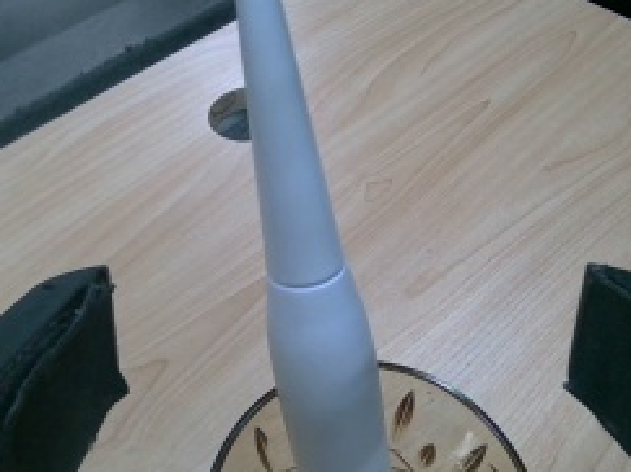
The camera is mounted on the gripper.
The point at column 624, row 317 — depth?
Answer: 8.3 cm
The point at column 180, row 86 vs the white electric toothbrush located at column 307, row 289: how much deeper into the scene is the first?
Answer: 27.0 cm
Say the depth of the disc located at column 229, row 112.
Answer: 35.6 cm
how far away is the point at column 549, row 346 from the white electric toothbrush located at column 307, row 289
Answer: 19.3 cm
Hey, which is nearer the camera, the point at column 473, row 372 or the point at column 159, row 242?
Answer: the point at column 473, row 372
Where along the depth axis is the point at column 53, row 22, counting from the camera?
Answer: 146.0 cm
